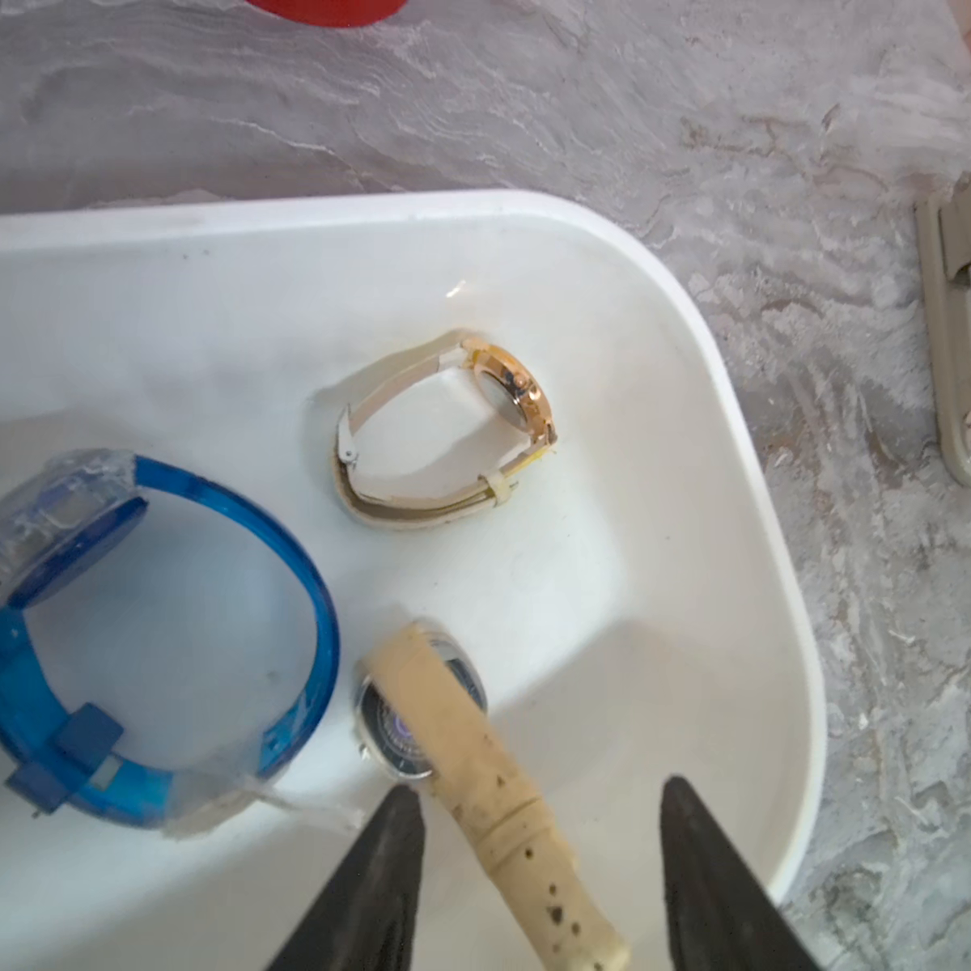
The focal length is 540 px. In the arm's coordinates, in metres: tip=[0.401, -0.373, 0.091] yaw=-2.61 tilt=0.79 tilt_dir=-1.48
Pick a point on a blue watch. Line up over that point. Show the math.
Blue watch: at (29, 539)
Going straight down, the gripper lands at: (495, 771)
Gap right in the picture ~ -0.090 m
Gap up in the picture ~ 0.045 m
Picture right, in the arm's axes = (cos(yaw), sin(yaw)) = (cos(-2.61), sin(-2.61)) = (-0.862, -0.507)
Picture up, in the arm's axes = (-sin(yaw), cos(yaw)) = (0.507, -0.862)
Move = gap right * picture right + gap up * picture up = -0.090 * (-0.862, -0.507) + 0.045 * (0.507, -0.862) = (0.100, 0.007) m
New position = tip + move = (0.401, -0.373) + (0.100, 0.007) = (0.501, -0.366) m
Length of the move = sqrt(0.100**2 + 0.007**2) = 0.100 m
Lined up to begin with (within 0.02 m)? 0.100 >= 0.02, so no
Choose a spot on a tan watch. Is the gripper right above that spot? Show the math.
Tan watch: at (450, 731)
Going straight down, the gripper lands at: (495, 771)
Gap right in the picture ~ -0.007 m
Gap up in the picture ~ 0.006 m
Picture right, in the arm's axes = (cos(yaw), sin(yaw)) = (cos(-2.61), sin(-2.61)) = (-0.862, -0.507)
Picture up, in the arm's axes = (-sin(yaw), cos(yaw)) = (0.507, -0.862)
Move = gap right * picture right + gap up * picture up = -0.007 * (-0.862, -0.507) + 0.006 * (0.507, -0.862) = (0.009, -0.002) m
New position = tip + move = (0.401, -0.373) + (0.009, -0.002) = (0.410, -0.375) m
Length of the move = sqrt(0.009**2 + (-0.002)**2) = 0.009 m
Lined up (within 0.02 m)? 0.009 < 0.02, so yes
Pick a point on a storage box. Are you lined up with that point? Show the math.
Storage box: at (662, 545)
Going straight down, the gripper lands at: (495, 771)
Gap right in the picture ~ 0.055 m
Gap up in the picture ~ 0.051 m
Picture right, in the arm's axes = (cos(yaw), sin(yaw)) = (cos(-2.61), sin(-2.61)) = (-0.862, -0.507)
Picture up, in the arm's axes = (-sin(yaw), cos(yaw)) = (0.507, -0.862)
Move = gap right * picture right + gap up * picture up = 0.055 * (-0.862, -0.507) + 0.051 * (0.507, -0.862) = (-0.022, -0.072) m
New position = tip + move = (0.401, -0.373) + (-0.022, -0.072) = (0.379, -0.445) m
Length of the move = sqrt((-0.022)**2 + (-0.072)**2) = 0.075 m
Lined up (within 0.02 m)? 0.075 >= 0.02, so no
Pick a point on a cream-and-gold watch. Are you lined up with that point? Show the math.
Cream-and-gold watch: at (517, 403)
Going straight down, the gripper lands at: (495, 771)
Gap right in the picture ~ 0.013 m
Gap up in the picture ~ 0.089 m
Picture right, in the arm's axes = (cos(yaw), sin(yaw)) = (cos(-2.61), sin(-2.61)) = (-0.862, -0.507)
Picture up, in the arm's axes = (-sin(yaw), cos(yaw)) = (0.507, -0.862)
Move = gap right * picture right + gap up * picture up = 0.013 * (-0.862, -0.507) + 0.089 * (0.507, -0.862) = (0.034, -0.083) m
New position = tip + move = (0.401, -0.373) + (0.034, -0.083) = (0.435, -0.456) m
Length of the move = sqrt(0.034**2 + (-0.083)**2) = 0.090 m
Lined up (within 0.02 m)? 0.090 >= 0.02, so no
